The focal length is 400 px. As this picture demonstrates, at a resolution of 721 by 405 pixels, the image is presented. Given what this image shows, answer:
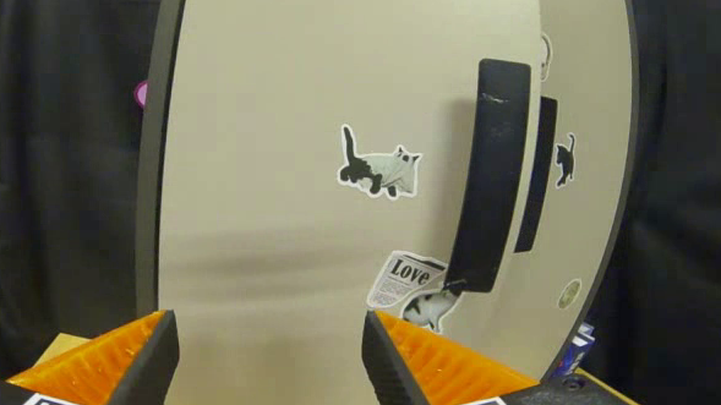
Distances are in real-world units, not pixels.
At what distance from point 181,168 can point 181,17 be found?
109mm

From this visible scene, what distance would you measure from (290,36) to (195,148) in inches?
3.86

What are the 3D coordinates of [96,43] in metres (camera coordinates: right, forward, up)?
(-0.399, 0.449, 0.271)

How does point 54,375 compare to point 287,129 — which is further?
point 287,129

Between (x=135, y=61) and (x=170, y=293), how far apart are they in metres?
0.452

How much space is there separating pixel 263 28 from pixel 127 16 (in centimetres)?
42.9

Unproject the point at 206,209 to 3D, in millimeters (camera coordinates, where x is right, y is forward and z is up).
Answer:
(-94, 228, -7)

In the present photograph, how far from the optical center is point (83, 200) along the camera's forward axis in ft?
1.697

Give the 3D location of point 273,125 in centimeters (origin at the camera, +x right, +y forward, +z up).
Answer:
(-5.1, 22.3, 5.2)

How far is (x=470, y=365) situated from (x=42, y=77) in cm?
65.6

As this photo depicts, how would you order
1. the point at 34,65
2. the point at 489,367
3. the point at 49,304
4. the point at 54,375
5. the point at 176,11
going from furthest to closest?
the point at 49,304, the point at 34,65, the point at 176,11, the point at 489,367, the point at 54,375

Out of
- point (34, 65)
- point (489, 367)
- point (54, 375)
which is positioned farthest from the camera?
point (34, 65)

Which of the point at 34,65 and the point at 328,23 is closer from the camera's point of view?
the point at 328,23

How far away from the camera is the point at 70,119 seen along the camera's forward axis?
470mm

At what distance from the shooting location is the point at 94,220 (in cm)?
53.6

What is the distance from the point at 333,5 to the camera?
0.694 ft

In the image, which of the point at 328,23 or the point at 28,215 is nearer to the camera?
the point at 328,23

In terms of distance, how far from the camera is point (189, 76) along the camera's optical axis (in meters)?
0.207

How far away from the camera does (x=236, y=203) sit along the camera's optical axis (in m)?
0.231

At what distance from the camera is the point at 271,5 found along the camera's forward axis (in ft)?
0.672

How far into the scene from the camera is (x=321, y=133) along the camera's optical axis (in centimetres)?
22.9

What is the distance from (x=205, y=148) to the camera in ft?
0.718

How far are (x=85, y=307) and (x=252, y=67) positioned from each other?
2.137ft
